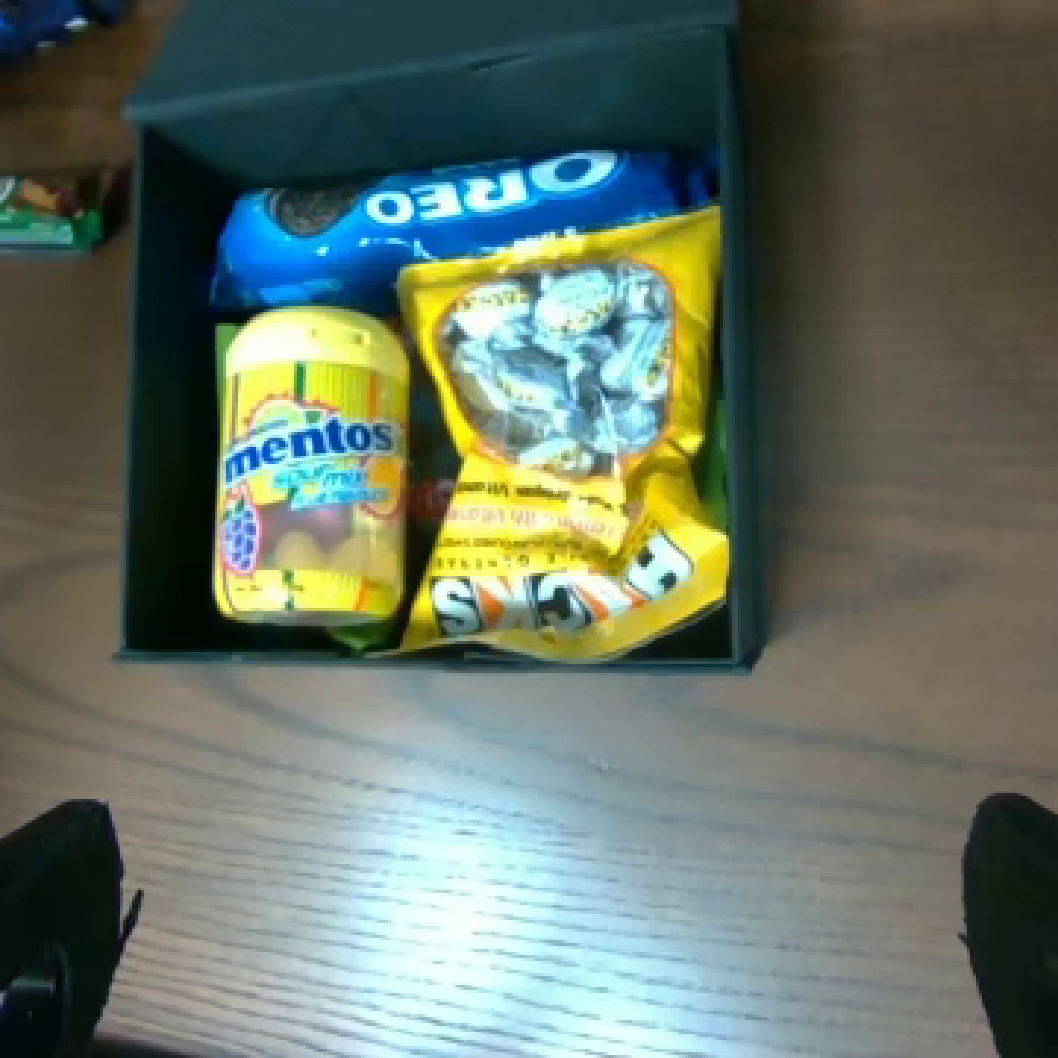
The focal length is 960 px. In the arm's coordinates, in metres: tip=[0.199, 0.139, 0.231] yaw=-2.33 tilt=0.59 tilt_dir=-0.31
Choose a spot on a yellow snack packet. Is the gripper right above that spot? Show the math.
Yellow snack packet: pixel (559, 327)
Spot straight below the gripper: (730, 697)
Gap right in the picture ≈ -0.045 m
Gap up in the picture ≈ 0.114 m
Picture right, in the arm's axes = (cos(yaw), sin(yaw)) = (cos(-2.33), sin(-2.33)) = (-0.688, -0.725)
Picture up, in the arm's axes = (-sin(yaw), cos(yaw)) = (0.725, -0.688)
Move = gap right * picture right + gap up * picture up = -0.045 * (-0.688, -0.725) + 0.114 * (0.725, -0.688) = (0.114, -0.046) m
Goal = tip + move = (0.199, 0.139) + (0.114, -0.046) = (0.313, 0.093) m
Distance to move = sqrt(0.114^2 + (-0.046)^2) = 0.123 m
Lined up (within 0.02 m)? 0.123 >= 0.02, so no
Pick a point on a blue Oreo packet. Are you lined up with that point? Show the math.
Blue Oreo packet: pixel (318, 245)
Spot straight below the gripper: (730, 697)
Gap right in the picture ≈ -0.135 m
Gap up in the picture ≈ 0.156 m
Picture right, in the arm's axes = (cos(yaw), sin(yaw)) = (cos(-2.33), sin(-2.33)) = (-0.688, -0.725)
Picture up, in the arm's axes = (-sin(yaw), cos(yaw)) = (0.725, -0.688)
Move = gap right * picture right + gap up * picture up = -0.135 * (-0.688, -0.725) + 0.156 * (0.725, -0.688) = (0.206, -0.009) m
Goal = tip + move = (0.199, 0.139) + (0.206, -0.009) = (0.405, 0.130) m
Distance to move = sqrt(0.206^2 + (-0.009)^2) = 0.206 m
Lined up (within 0.02 m)? 0.206 >= 0.02, so no
